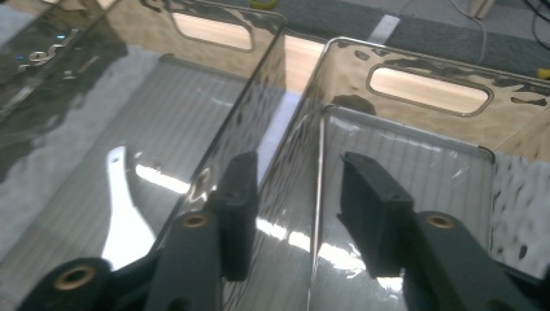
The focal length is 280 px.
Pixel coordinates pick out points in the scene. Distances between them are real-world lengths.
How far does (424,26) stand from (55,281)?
147.8cm

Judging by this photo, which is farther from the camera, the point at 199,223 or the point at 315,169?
the point at 315,169

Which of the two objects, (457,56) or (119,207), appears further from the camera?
(457,56)

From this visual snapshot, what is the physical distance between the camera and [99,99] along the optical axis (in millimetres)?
258

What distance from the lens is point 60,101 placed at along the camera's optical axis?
226 millimetres

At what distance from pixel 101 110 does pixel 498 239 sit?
1.110ft

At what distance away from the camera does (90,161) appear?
25.6 cm

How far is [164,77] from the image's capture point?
300 mm

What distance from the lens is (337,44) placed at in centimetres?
20.5

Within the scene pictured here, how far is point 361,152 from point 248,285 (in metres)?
0.14

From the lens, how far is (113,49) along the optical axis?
0.841ft

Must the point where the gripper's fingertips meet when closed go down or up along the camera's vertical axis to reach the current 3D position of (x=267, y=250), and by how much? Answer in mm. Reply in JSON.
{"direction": "down", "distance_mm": 64}

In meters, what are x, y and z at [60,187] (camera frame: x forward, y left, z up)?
(0.245, 0.188, -0.028)

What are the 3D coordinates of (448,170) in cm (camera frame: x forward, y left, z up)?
(22.9, -14.2, -1.2)

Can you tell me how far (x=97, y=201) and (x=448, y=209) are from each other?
28.3 centimetres

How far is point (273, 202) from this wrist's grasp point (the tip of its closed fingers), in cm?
8.1

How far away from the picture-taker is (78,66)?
0.23 metres

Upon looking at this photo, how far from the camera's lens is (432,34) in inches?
47.07

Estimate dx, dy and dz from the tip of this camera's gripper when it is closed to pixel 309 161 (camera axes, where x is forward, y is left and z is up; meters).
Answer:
(0.128, -0.021, 0.002)

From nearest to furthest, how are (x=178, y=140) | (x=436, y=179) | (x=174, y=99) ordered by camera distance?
1. (x=436, y=179)
2. (x=178, y=140)
3. (x=174, y=99)

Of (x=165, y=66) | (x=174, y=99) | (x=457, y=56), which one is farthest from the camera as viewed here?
(x=457, y=56)

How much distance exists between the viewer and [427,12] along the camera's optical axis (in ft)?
4.14

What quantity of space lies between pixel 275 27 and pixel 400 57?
0.326ft

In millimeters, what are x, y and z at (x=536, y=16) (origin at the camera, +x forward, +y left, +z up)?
(1166, -1084, 578)

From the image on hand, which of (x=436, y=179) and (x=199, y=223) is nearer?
(x=199, y=223)

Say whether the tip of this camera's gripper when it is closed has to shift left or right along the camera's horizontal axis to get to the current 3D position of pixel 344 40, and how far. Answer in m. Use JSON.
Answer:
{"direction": "right", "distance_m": 0.041}

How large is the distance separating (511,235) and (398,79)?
12.8cm
